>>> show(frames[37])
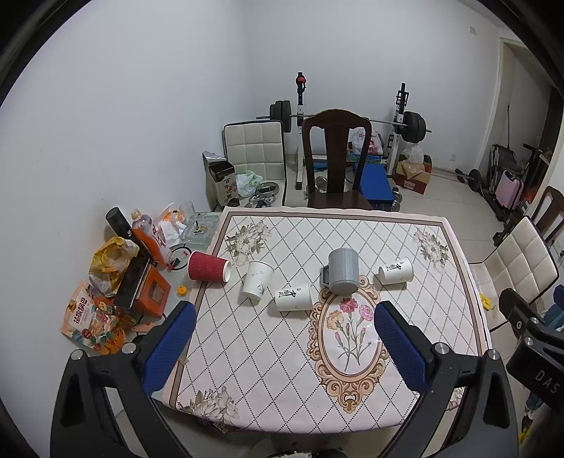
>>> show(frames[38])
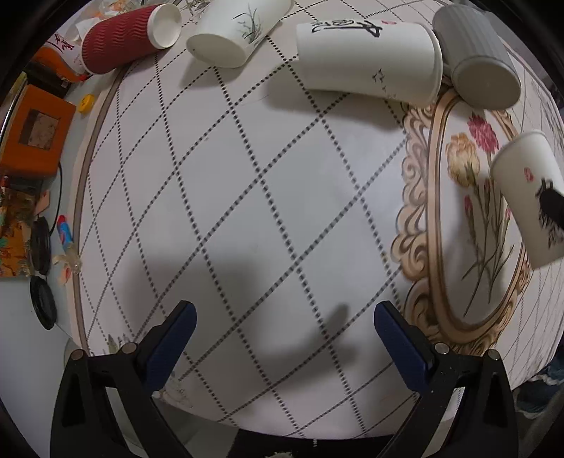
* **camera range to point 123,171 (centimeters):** 15.3
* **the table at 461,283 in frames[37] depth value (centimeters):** 53.1
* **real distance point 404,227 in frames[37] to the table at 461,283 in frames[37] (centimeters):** 30.0
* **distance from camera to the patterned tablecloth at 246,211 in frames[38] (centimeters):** 14.5
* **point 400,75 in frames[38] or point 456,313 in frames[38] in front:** point 400,75 in frames[38]
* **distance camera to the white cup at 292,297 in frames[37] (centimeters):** 50.6
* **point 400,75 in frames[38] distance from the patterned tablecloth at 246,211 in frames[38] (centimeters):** 13.7
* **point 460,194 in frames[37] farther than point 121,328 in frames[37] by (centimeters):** 154.9
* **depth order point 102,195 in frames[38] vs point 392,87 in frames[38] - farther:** point 102,195 in frames[38]
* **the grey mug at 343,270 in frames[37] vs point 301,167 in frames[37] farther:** point 301,167 in frames[37]
